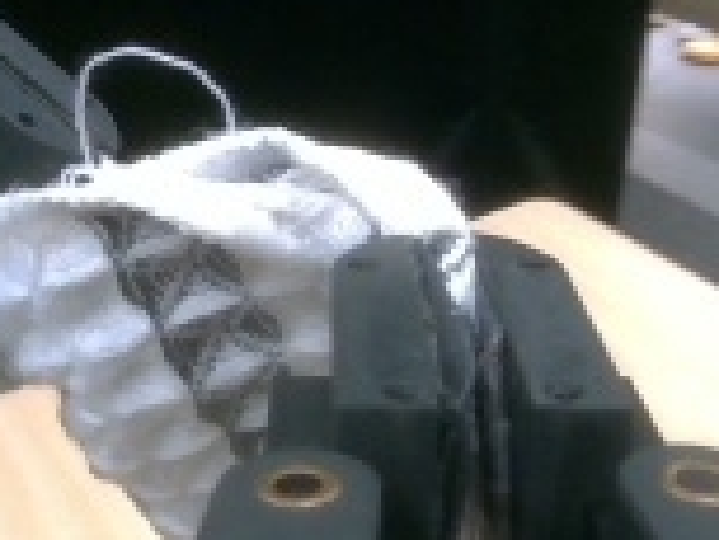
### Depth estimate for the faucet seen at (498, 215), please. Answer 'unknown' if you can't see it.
unknown

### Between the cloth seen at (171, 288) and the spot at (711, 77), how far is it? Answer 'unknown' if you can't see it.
about 264 centimeters

